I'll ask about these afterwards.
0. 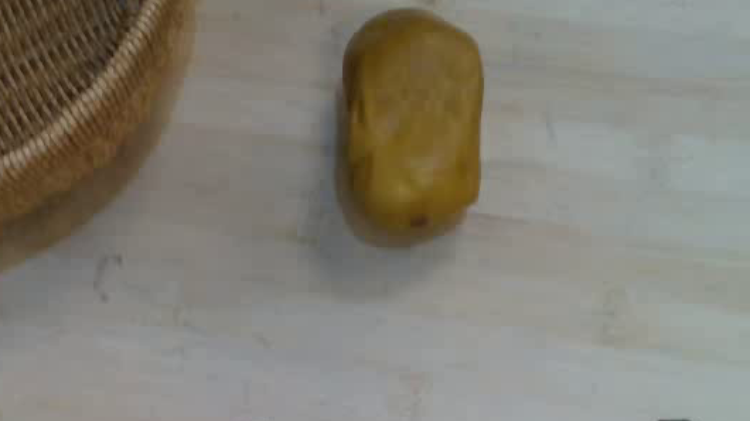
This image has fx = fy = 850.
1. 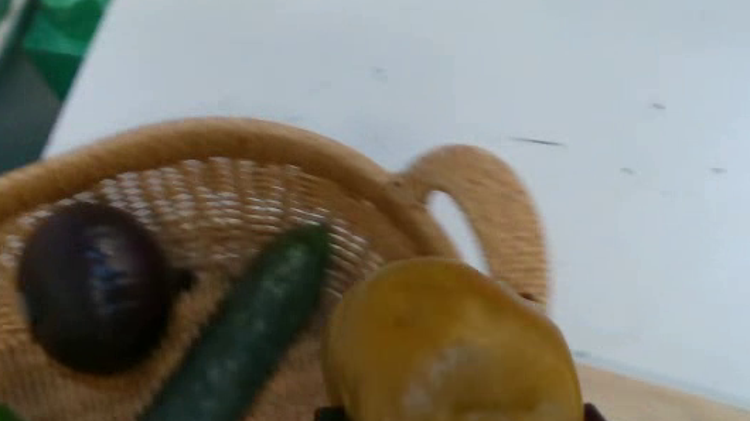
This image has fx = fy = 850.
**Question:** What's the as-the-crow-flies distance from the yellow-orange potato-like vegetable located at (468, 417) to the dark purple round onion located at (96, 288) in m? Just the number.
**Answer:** 0.250

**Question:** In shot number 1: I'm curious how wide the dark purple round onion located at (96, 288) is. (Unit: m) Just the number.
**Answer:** 0.075

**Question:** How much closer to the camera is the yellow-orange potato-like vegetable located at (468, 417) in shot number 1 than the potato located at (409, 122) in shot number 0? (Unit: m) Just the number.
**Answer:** 0.171

